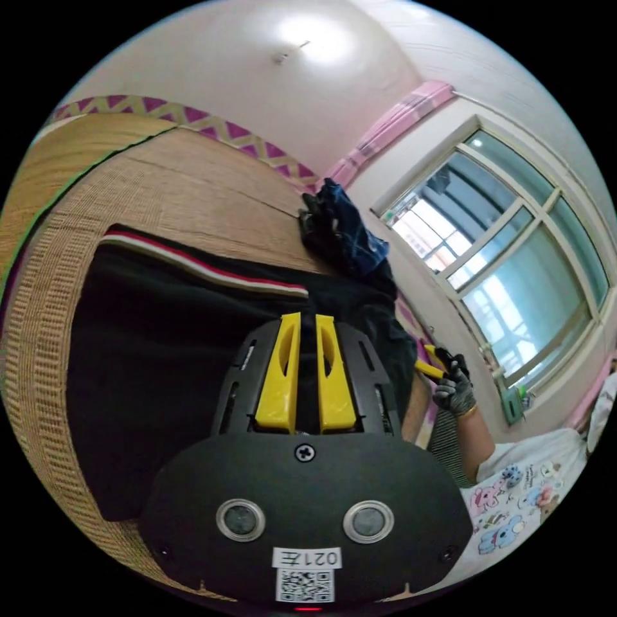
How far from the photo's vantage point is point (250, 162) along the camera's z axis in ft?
2.932

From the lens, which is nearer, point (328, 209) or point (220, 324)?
point (220, 324)

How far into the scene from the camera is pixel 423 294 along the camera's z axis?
1.113 metres

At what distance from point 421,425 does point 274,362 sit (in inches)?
17.82

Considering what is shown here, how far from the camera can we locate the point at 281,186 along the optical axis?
86.9 centimetres

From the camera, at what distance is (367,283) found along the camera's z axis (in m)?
0.491

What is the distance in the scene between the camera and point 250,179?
60.8cm

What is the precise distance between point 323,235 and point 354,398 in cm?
44.5

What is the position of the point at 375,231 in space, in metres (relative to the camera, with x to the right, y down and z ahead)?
(0.527, -0.689, 1.356)

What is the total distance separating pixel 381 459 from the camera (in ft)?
0.140

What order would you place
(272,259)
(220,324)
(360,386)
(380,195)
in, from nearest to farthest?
1. (360,386)
2. (220,324)
3. (272,259)
4. (380,195)

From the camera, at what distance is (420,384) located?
46.0 centimetres

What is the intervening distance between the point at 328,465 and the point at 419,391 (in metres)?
0.517

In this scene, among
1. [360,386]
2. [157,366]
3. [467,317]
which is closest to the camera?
[360,386]

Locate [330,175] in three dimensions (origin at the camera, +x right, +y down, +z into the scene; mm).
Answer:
(178, -1316, 1425)

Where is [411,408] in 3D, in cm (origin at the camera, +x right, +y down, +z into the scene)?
(22.9, 21.6, 34.6)

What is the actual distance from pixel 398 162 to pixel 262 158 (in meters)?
1.224

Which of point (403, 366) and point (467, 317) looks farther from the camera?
point (467, 317)

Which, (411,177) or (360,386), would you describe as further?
(411,177)

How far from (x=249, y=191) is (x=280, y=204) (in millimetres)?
142

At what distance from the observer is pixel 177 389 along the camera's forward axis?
0.363 ft

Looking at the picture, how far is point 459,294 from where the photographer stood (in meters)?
1.042

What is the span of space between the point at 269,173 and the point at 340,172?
0.811m
